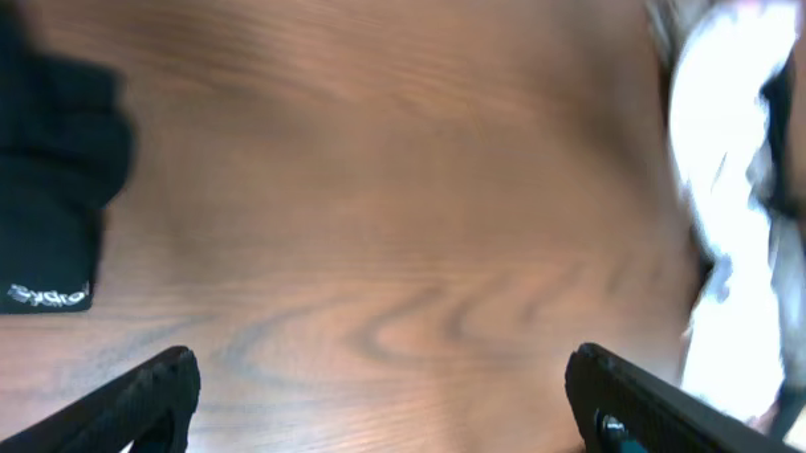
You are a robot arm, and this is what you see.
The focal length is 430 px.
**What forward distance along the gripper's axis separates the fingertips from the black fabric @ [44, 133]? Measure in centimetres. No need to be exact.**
20

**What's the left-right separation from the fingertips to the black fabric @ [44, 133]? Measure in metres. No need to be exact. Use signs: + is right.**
-0.22

